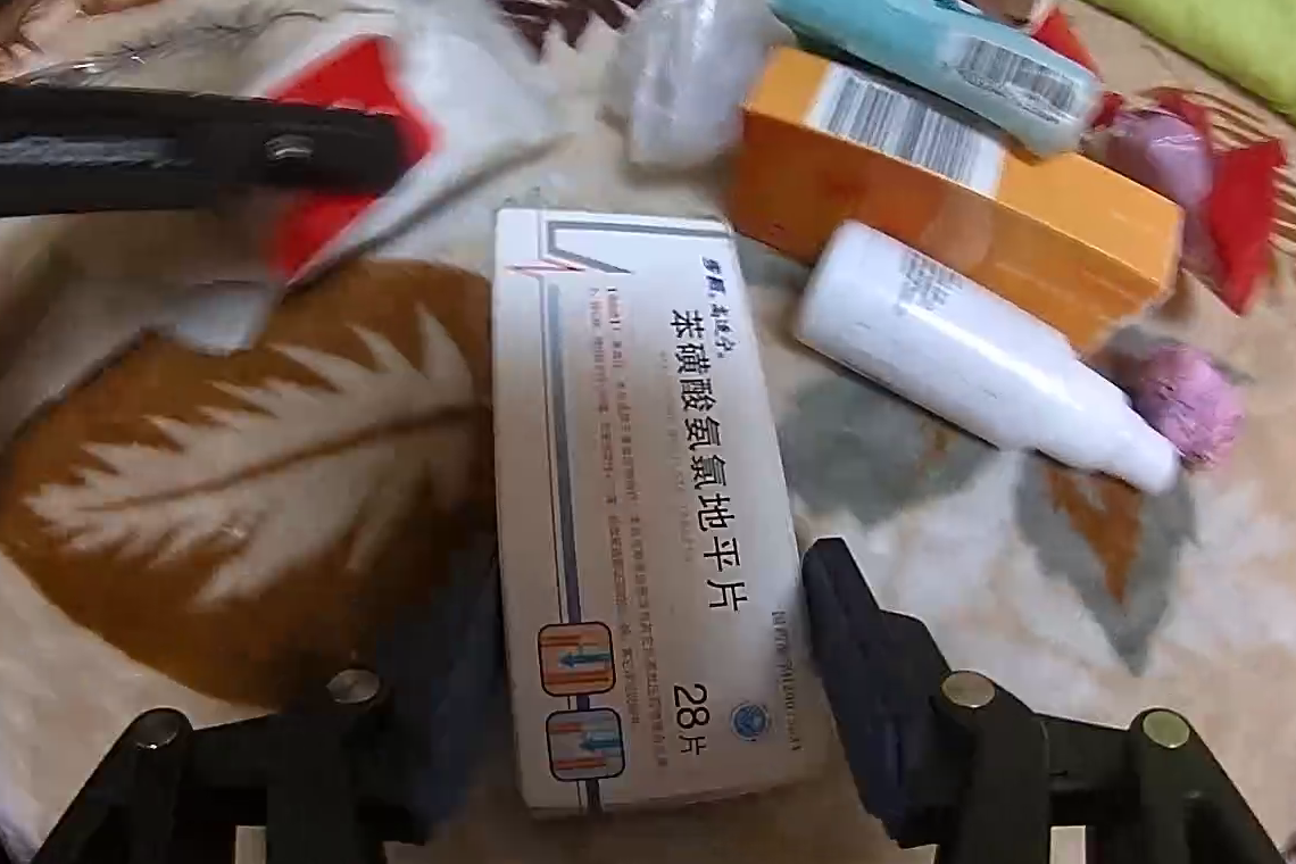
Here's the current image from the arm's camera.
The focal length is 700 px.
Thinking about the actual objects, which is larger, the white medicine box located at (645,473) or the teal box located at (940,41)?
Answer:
white medicine box
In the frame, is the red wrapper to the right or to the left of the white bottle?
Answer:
right
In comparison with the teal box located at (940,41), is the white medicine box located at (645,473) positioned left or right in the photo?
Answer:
left
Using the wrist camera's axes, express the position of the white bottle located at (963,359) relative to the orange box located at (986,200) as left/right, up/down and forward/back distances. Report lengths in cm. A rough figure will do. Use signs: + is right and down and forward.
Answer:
-1, +3, +0
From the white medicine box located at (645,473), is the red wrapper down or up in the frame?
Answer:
up
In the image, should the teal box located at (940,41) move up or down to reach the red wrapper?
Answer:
down
